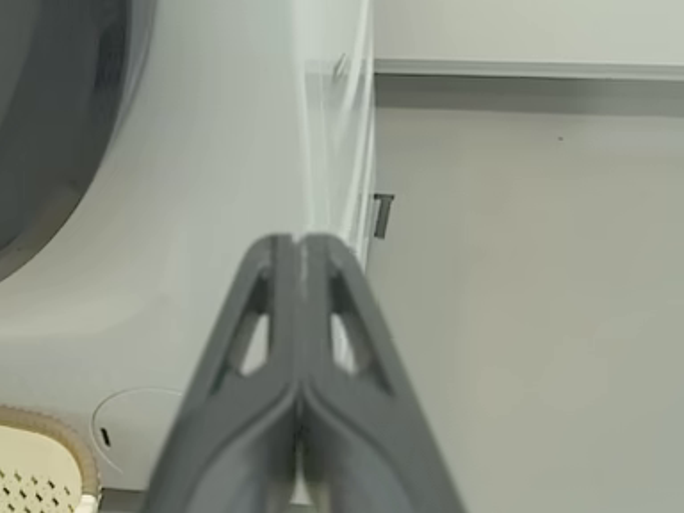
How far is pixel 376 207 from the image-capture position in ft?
3.052

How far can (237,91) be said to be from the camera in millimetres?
406

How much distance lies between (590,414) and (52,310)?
42.3 centimetres

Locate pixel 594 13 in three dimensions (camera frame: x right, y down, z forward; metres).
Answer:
(0.280, -0.272, 0.986)

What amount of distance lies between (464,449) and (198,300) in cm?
27.8

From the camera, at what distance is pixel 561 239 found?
0.887 m

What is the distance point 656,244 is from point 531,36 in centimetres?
28.9

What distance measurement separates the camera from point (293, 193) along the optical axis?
44.2cm

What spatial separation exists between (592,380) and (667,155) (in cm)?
37.2

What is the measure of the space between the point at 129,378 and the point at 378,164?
0.528m

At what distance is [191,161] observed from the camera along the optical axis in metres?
0.433

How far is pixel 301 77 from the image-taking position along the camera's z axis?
40.3cm

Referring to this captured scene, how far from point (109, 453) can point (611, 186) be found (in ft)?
2.010

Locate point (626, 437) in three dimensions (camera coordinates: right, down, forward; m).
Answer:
(0.211, 0.134, 0.694)

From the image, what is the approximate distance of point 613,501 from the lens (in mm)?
646

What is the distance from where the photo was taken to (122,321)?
507 millimetres

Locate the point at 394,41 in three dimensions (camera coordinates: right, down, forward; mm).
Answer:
(61, -254, 1031)

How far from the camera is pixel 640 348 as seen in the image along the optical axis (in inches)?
30.28
